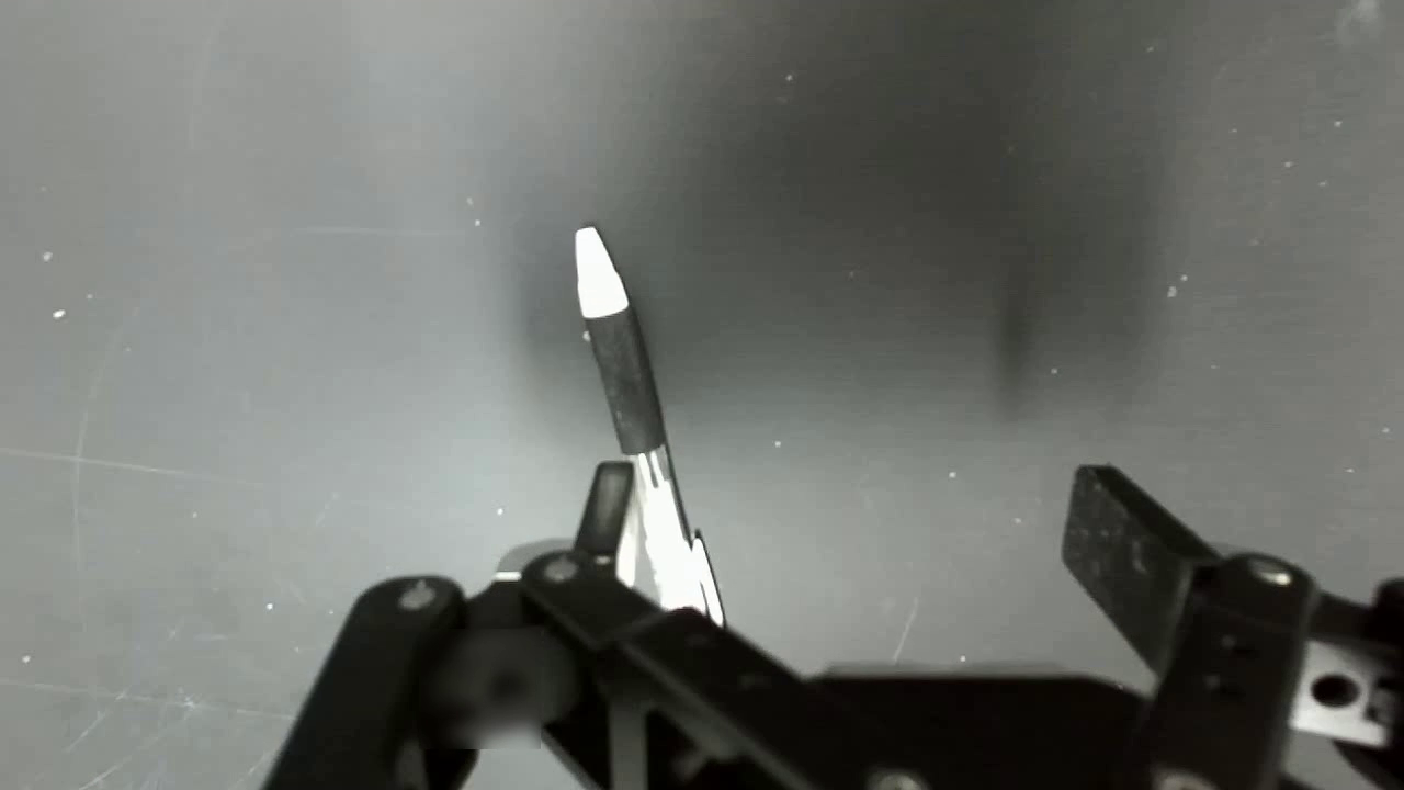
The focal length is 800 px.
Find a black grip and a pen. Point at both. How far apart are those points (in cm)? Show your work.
Black grip: pixel (616, 336), depth ≈ 19.5 cm
Pen: pixel (675, 550), depth ≈ 21.2 cm
Difference across the image ≈ 5.7 cm
Depth difference = 21.2 − 19.5 = 1.7 cm
Distance = √(difference across the image² + depth difference²) = √(5.7² + 1.7²) = 5.9 cm
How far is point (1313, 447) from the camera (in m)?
0.218
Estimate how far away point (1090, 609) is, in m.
0.228
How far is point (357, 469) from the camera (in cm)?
20.2
